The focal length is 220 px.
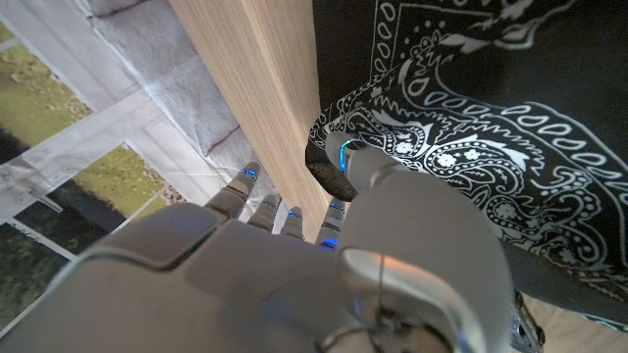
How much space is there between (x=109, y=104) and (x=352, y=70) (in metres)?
0.31

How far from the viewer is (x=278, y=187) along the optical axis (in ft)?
1.50

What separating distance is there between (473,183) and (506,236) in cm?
4.9

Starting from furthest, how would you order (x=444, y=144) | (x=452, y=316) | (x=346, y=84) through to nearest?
(x=346, y=84) > (x=444, y=144) > (x=452, y=316)

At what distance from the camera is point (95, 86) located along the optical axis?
0.26 metres

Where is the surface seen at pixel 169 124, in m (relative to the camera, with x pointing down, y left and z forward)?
(-0.082, 0.218, 0.320)

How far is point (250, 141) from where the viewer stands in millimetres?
402

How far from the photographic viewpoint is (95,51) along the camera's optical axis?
0.26 meters

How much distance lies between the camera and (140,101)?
0.964 feet

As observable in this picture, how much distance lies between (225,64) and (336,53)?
19.5cm

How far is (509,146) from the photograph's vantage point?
116mm

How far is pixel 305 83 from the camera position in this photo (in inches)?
8.11

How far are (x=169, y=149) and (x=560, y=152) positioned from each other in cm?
40.5

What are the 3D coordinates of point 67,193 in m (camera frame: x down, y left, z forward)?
(0.010, 0.297, 0.258)

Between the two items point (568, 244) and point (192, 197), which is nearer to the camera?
point (568, 244)

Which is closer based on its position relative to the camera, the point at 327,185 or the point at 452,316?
the point at 452,316

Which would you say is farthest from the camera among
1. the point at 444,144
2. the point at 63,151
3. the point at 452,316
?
the point at 63,151

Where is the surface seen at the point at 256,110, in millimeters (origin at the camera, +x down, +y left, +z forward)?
(-97, 87, 309)

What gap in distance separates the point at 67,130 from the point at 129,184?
8.0 cm

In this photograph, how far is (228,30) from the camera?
23.8 centimetres

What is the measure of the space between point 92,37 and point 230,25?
0.17 m

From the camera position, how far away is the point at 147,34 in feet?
0.94

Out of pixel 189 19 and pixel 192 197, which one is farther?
pixel 192 197
